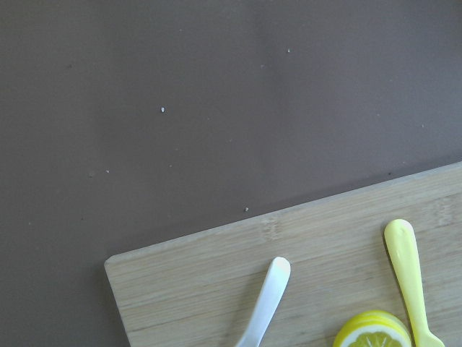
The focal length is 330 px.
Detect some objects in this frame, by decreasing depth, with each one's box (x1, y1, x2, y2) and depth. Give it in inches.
- wooden cutting board: [105, 163, 462, 347]; 10.8 in
- white plastic utensil: [235, 257, 290, 347]; 10.1 in
- yellow spoon: [385, 219, 445, 347]; 9.9 in
- lemon slice: [333, 310, 411, 347]; 9.8 in

